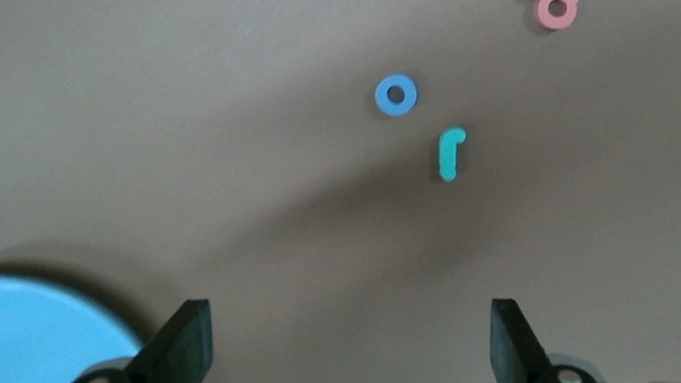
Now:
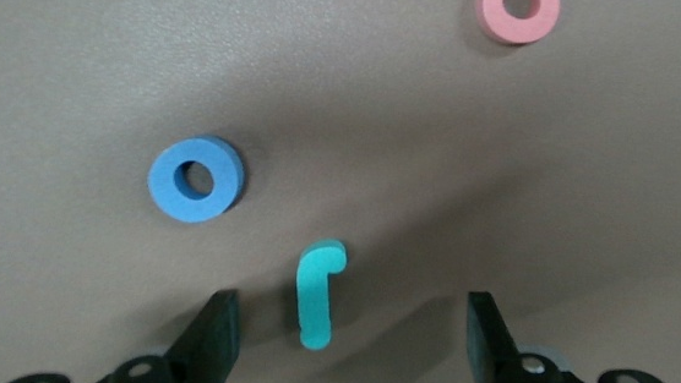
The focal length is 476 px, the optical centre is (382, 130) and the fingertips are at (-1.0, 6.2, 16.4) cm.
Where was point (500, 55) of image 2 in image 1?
[545, 34]
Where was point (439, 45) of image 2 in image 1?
[513, 30]
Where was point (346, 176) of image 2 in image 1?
[466, 94]
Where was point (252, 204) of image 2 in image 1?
[421, 107]
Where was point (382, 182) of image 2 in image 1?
[484, 96]
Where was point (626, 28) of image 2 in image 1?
[612, 20]
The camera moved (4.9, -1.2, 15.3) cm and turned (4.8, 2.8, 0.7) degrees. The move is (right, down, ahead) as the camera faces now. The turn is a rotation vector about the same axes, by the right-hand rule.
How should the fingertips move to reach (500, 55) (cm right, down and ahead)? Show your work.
Match in image 1: (545, 34)
Lens distortion: small
Corrected for the turn = (545, 34) rotated by (-4.8, -2.8, -0.7) degrees = (517, 74)
Disparity in y = 74 - 55 = 19 px
Pixels from centre = 74 - 130 = -56 px
Depth = (focal length × move down - pixels from centre × move ahead) / disparity = (476 × (-1.2) - (-56) × 15.3) / 19 = (-571.2 - (-856.8)) / 19 = 285.6 / 19 = 15.0 cm
Right of the camera = (x - centre x) × depth / focal length = (500 - 382) × 15.0 / 476 = 3.7 cm
Down from the camera = (y - centre y) × depth / focal length = (55 - 130) × 15.0 / 476 = -2.4 cm
From the fingertips = (right, down, depth) - fingertips = (3.7, -2.4, 15.0) - (-1.0, 6.2, 16.4) = (4.7, -8.6, -1.4) cm
If I closed now, would that point be between the fingertips? no
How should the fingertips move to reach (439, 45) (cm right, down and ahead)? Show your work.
Match in image 1: (513, 30)
Lens distortion: small
Corrected for the turn = (513, 30) rotated by (-4.8, -2.8, -0.7) degrees = (486, 71)
Disparity in x = 486 - 439 = 47 px
Pixels from centre = 486 - 382 = 104 px
Depth = (focal length × move right - pixels from centre × move ahead) / disparity = (476 × 4.9 - 104 × 15.3) / 47 = (2332.4 - 1591.2) / 47 = 741.2 / 47 = 15.8 cm
Right of the camera = (x - centre x) × depth / focal length = (439 - 382) × 15.8 / 476 = 1.9 cm
Down from the camera = (y - centre y) × depth / focal length = (45 - 130) × 15.8 / 476 = -2.8 cm
From the fingertips = (right, down, depth) - fingertips = (1.9, -2.8, 15.8) - (-1.0, 6.2, 16.4) = (2.9, -9.0, -0.6) cm
If I closed now, would that point be between the fingertips? no
